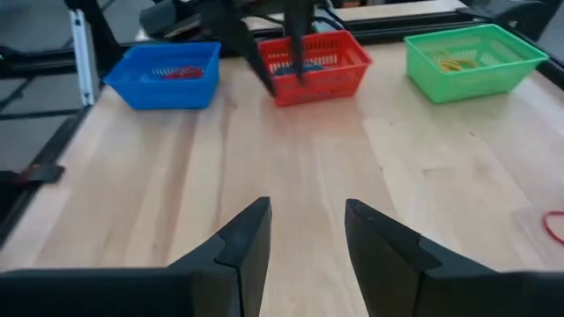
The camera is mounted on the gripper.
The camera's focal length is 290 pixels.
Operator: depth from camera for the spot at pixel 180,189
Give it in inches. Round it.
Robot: Close to 13 in.
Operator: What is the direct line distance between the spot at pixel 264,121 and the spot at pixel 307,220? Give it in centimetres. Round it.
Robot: Approximately 17 cm.
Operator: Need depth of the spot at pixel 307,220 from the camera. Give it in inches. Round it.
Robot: The spot at pixel 307,220 sits about 12 in away.
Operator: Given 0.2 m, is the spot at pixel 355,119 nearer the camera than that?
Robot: no
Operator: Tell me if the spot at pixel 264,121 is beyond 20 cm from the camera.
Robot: yes
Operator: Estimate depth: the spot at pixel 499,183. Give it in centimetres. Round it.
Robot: About 31 cm.
